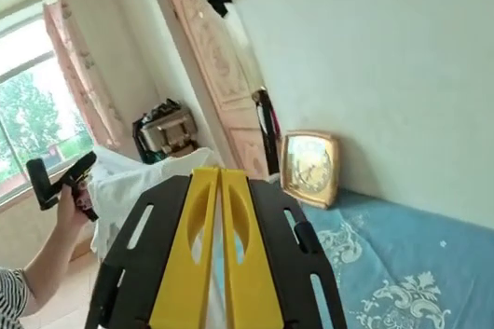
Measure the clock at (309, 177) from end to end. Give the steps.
Actual size ≈ 40.2 cm
Edges: (309, 131), (309, 203)
Size in pixels = 203 - 131 = 72 px
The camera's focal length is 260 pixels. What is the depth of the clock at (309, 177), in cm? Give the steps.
Depth = focal length · actual size / size in pixels = 260 · 40.2 / 72 = 145.2 cm
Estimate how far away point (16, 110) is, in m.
3.112
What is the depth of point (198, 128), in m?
2.985
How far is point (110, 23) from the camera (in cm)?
310.5
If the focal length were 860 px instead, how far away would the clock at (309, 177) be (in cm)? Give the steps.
Depth = focal length · actual size / size in pixels = 860 · 40.2 / 72 = 480.2 cm
